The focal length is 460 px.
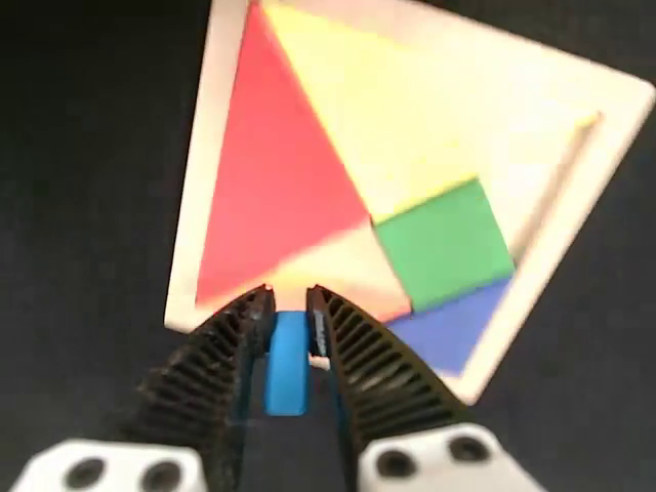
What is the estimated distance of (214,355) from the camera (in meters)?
0.099

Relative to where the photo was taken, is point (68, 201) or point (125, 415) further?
point (68, 201)

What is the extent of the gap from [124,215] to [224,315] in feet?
0.223

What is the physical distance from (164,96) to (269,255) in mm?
59

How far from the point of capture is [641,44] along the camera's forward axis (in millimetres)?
127

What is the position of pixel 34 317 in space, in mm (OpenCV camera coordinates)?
(-112, 30, 182)

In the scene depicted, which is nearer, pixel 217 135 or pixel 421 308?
pixel 217 135

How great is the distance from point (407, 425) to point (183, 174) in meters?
0.105

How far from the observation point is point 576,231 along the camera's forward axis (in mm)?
155

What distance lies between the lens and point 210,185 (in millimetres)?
148

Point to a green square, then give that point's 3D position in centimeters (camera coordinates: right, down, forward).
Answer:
[443,243], at (4.0, 0.1, 15.5)

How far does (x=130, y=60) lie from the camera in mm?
134

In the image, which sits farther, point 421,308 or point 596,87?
point 421,308

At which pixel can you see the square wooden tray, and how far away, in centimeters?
[196,185], 14.8 centimeters

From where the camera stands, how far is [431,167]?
145 millimetres

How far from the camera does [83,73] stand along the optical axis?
13.6 cm

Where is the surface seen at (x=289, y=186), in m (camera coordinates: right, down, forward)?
(-0.010, -0.017, 0.146)

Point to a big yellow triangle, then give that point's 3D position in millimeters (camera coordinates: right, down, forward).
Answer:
[399, 113], at (23, -37, 136)

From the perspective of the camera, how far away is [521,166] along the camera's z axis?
0.143m

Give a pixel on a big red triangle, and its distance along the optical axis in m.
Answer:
[272, 185], 0.146 m

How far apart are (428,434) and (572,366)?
13.5 centimetres
